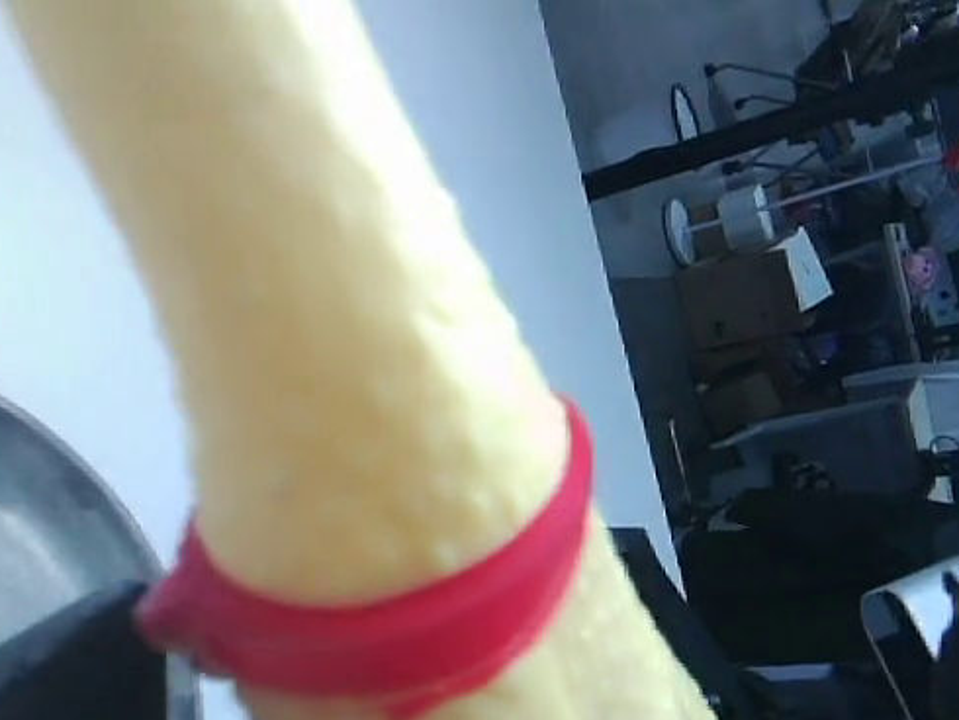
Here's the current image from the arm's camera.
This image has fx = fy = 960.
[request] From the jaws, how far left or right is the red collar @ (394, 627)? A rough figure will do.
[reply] Looks like 16 mm to the left.
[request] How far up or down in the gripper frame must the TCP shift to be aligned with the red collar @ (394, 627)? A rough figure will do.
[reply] The red collar @ (394, 627) is 24 mm up.
